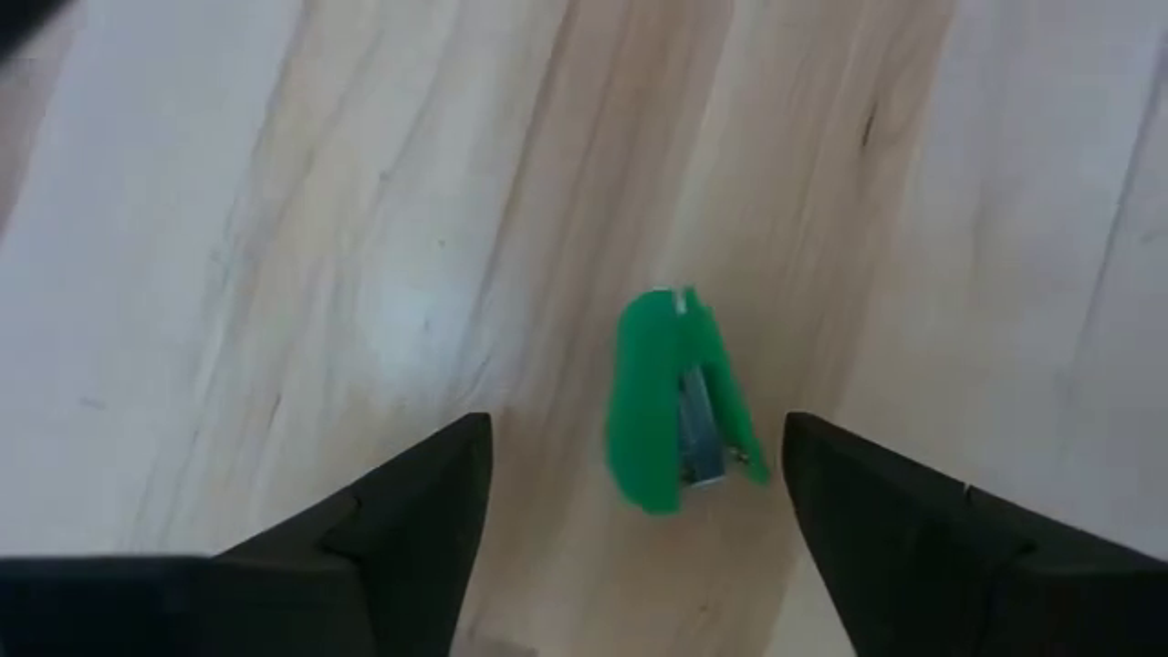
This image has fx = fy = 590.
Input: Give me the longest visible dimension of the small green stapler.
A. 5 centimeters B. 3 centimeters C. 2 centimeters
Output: B
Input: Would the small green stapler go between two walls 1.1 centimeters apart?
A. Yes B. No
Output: B
